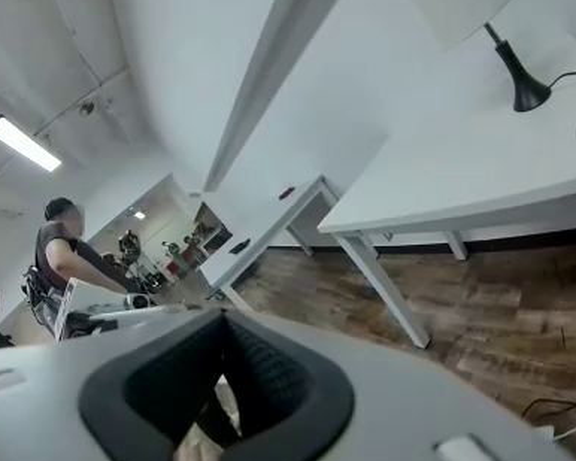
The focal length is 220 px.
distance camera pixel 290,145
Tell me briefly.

1.50 meters from the camera.

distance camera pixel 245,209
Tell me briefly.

3.12 meters from the camera.

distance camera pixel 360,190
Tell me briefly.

0.76 meters from the camera.

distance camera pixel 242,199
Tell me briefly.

2.91 meters from the camera.

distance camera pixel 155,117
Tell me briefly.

2.46 meters from the camera.

